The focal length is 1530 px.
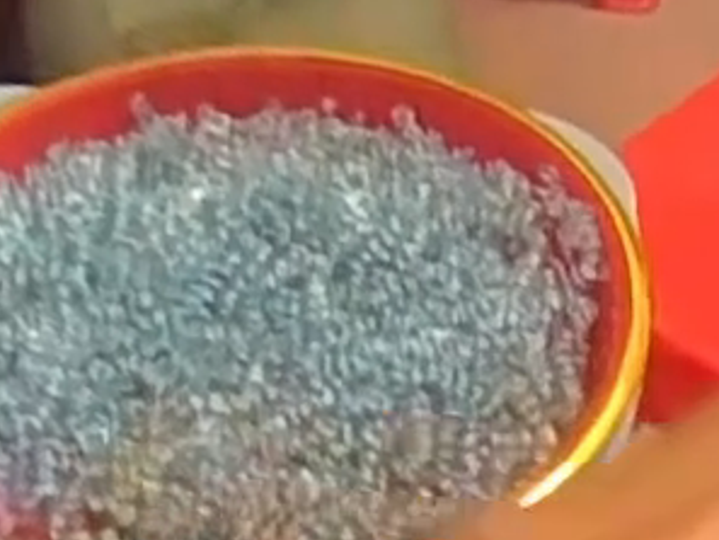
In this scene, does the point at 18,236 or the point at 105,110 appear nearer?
the point at 18,236

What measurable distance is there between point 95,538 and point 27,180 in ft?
0.391

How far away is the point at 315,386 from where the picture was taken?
0.399m

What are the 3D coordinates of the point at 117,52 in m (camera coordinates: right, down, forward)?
(-0.253, -0.228, 1.606)

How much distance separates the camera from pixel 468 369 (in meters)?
0.403

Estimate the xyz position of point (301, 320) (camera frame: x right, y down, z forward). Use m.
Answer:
(-0.015, 0.014, 0.413)

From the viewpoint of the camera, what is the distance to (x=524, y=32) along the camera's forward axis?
1.907m

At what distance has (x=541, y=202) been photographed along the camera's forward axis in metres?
0.443

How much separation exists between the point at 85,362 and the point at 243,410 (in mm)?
43

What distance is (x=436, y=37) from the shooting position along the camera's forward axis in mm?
1743

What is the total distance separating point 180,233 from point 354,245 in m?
0.048

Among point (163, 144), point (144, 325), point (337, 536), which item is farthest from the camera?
point (163, 144)

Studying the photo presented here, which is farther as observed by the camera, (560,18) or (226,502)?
(560,18)

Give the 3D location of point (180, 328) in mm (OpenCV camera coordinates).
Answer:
(-48, 15, 413)

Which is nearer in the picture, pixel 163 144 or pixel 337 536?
pixel 337 536

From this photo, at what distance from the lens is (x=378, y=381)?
396 millimetres

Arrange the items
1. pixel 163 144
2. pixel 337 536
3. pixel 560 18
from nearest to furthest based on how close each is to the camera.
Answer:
pixel 337 536 < pixel 163 144 < pixel 560 18

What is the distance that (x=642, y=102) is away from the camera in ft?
6.655

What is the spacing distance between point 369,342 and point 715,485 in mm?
142

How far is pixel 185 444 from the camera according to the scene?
0.390m

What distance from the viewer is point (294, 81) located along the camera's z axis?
0.495 m

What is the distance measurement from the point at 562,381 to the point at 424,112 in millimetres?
117
